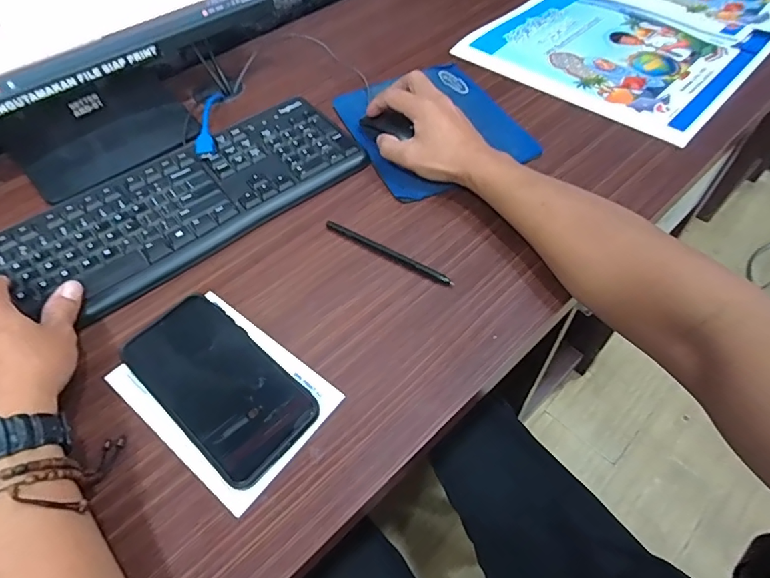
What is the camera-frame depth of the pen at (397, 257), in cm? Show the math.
Opposite edges: (326, 222), (453, 284)
Physical span across the view ≈ 13.1 cm
Apparent span = sqrt((453 - 326)^2 + (284 - 222)^2) = 141 px
Focal length ≈ 460 px
Depth = focal length * physical span / apparent span = 460 * 13.1 / 141 = 42.7 cm
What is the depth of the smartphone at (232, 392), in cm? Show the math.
Opposite edges: (161, 316), (282, 454)
Physical span across the view ≈ 14.2 cm
Apparent span = sqrt((282 - 161)^2 + (454 - 316)^2) = 184 px
Depth = focal length * physical span / apparent span = 460 * 14.2 / 184 = 35.5 cm
